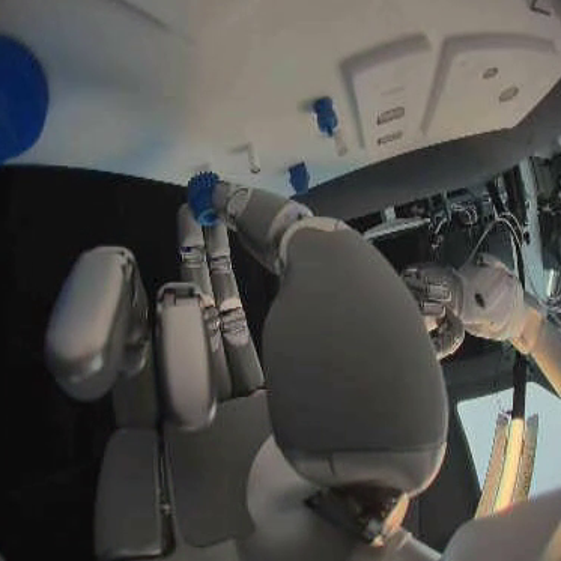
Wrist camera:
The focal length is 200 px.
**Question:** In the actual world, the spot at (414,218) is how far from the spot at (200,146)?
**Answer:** 61.1 in

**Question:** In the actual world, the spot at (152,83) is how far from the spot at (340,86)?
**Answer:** 4.2 in

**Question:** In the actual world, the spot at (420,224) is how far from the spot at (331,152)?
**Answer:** 57.0 in

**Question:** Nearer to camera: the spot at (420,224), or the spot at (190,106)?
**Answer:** the spot at (190,106)

